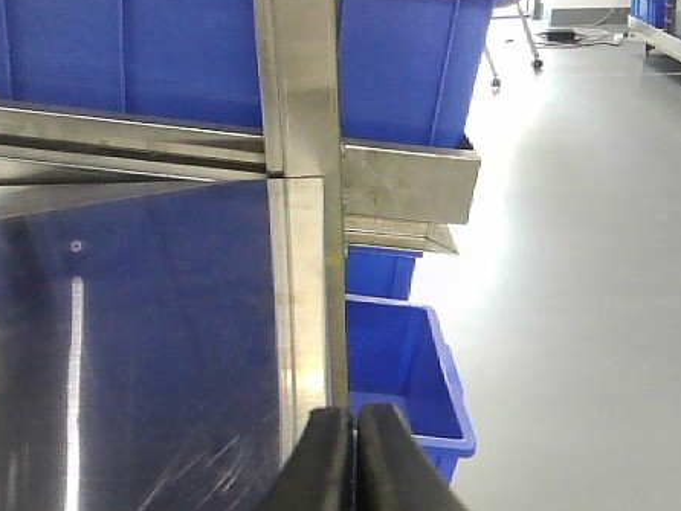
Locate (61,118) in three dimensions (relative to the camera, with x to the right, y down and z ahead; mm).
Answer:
(-238, -118, 656)

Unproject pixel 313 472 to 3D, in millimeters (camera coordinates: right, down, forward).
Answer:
(-3, 27, 93)

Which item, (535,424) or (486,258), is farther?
(486,258)

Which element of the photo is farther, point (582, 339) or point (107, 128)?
point (582, 339)

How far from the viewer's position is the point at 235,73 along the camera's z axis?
0.69 meters

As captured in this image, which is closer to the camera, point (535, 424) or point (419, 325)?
point (419, 325)

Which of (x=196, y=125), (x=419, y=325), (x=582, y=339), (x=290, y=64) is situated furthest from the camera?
(x=582, y=339)

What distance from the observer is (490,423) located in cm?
149.5

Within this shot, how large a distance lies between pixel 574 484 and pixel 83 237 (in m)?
1.09

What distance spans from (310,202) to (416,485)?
19.86 inches

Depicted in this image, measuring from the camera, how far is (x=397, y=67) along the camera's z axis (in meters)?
0.70

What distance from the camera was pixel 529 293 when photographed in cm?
196.2

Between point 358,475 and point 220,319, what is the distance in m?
0.34

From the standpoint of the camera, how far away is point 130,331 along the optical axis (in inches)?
16.82

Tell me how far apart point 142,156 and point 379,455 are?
604mm

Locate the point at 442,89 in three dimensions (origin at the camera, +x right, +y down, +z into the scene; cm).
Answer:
(9.4, -15.5, 70.7)

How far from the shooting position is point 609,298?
1.94 meters

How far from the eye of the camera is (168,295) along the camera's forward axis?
463mm

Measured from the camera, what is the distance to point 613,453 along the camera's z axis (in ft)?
4.65

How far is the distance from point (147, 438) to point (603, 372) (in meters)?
1.47

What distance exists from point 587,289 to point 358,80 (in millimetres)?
1450

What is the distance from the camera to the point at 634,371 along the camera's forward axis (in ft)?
5.41

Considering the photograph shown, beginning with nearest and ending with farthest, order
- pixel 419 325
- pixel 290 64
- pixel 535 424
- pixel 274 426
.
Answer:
pixel 274 426
pixel 290 64
pixel 419 325
pixel 535 424
